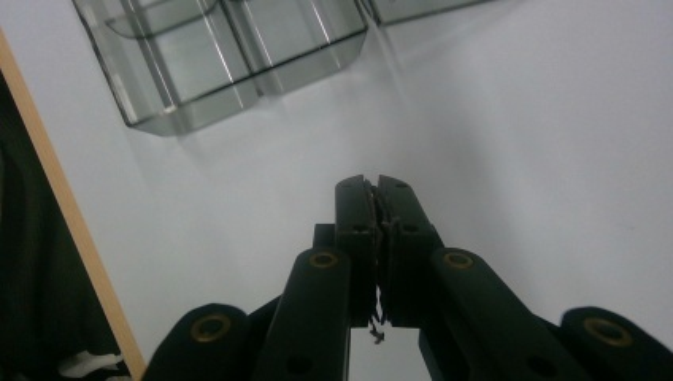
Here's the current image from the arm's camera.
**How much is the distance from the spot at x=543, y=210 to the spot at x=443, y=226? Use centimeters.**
6.5 centimeters.

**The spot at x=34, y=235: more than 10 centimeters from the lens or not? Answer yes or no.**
Yes.

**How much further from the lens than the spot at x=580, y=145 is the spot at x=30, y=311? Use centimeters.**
4.1 centimeters.

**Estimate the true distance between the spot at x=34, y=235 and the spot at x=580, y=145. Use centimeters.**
37.8 centimeters.

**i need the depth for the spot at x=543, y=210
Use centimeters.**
21.4 centimeters.

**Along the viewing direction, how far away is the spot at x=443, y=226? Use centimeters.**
21.0 centimeters.

